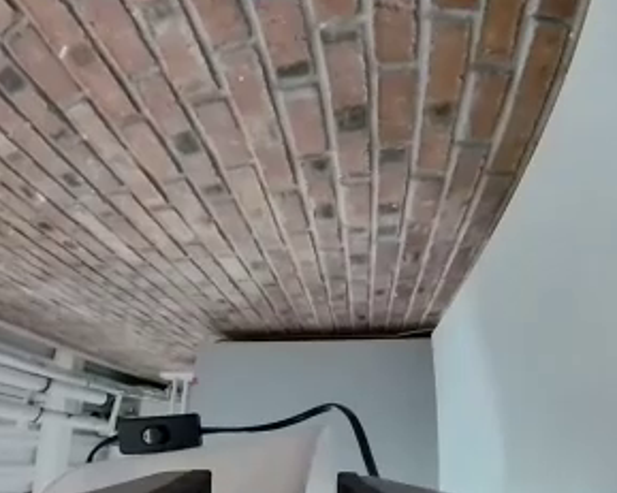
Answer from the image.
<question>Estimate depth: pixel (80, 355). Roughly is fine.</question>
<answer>The depth is 67 inches.</answer>
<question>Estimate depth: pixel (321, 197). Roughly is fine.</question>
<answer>The depth is 23 inches.</answer>
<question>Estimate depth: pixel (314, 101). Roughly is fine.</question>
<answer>The depth is 17 inches.</answer>
